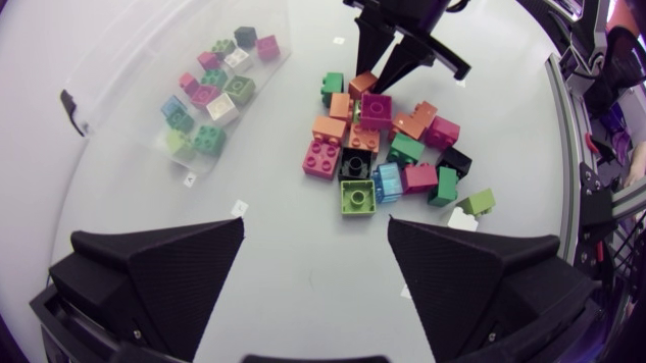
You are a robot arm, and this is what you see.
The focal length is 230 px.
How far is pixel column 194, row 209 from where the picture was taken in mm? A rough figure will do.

247 mm

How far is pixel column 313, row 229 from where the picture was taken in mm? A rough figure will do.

230 mm

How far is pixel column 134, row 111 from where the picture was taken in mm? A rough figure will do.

120 mm

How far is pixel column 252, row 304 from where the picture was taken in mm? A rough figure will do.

211 mm

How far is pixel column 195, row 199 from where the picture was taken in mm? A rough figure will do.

251 mm

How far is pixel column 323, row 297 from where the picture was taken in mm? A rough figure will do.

209 mm

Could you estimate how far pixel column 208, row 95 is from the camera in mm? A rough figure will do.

196 mm

